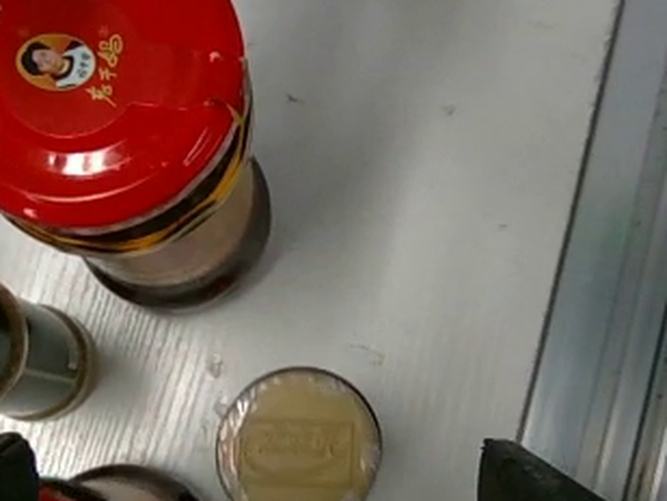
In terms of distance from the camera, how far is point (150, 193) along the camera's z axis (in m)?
0.167

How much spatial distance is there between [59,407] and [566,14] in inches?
8.96

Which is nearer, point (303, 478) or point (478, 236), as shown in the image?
point (303, 478)

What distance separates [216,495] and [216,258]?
0.088m

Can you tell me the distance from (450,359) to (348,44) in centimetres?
11.9

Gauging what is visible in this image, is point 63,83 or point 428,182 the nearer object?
point 63,83

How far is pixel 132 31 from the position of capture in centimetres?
17.2

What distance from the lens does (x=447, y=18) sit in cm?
32.2

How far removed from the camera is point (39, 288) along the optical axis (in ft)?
0.972

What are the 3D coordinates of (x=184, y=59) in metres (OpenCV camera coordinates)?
(-0.029, -0.037, 0.171)

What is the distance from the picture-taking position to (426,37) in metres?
0.320

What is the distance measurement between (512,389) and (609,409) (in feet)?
0.128

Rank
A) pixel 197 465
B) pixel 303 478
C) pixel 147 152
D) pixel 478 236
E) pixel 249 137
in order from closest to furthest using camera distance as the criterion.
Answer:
1. pixel 303 478
2. pixel 147 152
3. pixel 249 137
4. pixel 197 465
5. pixel 478 236

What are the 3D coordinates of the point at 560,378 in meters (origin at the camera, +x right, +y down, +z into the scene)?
(0.080, 0.046, 0.301)

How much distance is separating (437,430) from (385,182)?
8.9 cm

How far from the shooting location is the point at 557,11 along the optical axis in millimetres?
324

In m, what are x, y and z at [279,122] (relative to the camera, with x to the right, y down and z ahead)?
(-0.020, -0.045, 0.312)

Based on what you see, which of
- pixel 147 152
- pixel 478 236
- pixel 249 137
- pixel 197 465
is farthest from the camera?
pixel 478 236

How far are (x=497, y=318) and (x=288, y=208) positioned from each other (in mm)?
83

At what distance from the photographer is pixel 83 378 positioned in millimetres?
280

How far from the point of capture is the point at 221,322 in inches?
11.62

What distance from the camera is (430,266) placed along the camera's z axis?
302mm
